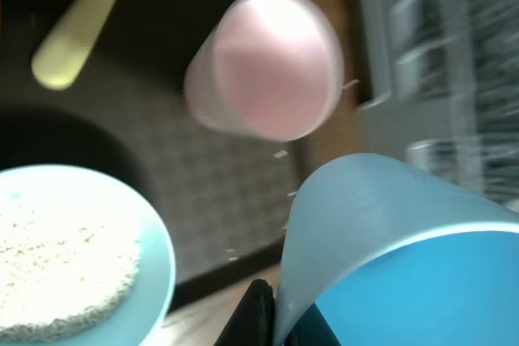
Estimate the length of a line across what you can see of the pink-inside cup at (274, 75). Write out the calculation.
Physical size ≈ 7.5 cm
Opposite edges: (213, 31), (328, 114)
Size in the image = sqrt((328 - 213)^2 + (114 - 31)^2) = 142 px
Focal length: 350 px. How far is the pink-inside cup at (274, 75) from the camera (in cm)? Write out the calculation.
Depth = focal length * physical size / size in the image = 350 * 7.5 / 142 = 18.5 cm
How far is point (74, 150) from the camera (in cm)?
21.3
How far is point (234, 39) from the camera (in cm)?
18.1
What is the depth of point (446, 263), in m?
0.13
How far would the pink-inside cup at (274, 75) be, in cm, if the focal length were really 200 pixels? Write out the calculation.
Depth = focal length * physical size / size in the image = 200 * 7.5 / 142 = 10.6 cm
